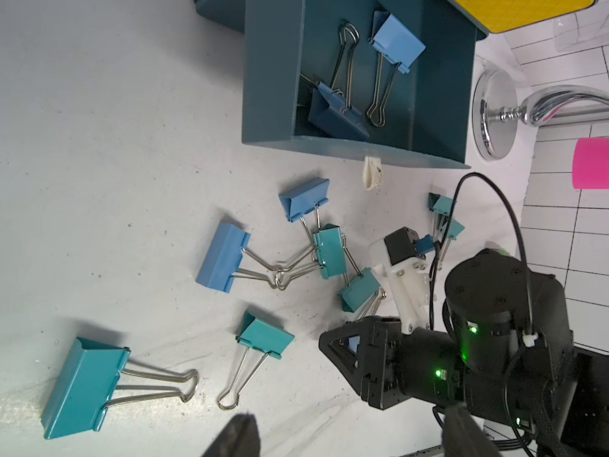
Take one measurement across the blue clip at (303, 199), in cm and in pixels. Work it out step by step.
Physical span ≈ 5.0 cm
Opposite edges: (283, 208), (327, 189)
Apparent span = √((327 - 283)² + (208 - 189)²) = 48 px
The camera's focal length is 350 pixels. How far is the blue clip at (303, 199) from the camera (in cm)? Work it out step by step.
Distance = focal length · physical span / apparent span = 350 · 5.0 / 48 = 36.5 cm
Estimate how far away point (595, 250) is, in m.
0.76
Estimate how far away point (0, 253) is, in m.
0.20
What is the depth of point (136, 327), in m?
0.26
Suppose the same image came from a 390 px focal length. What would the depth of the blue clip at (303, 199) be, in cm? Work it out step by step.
Distance = focal length · physical span / apparent span = 390 · 5.0 / 48 = 40.6 cm
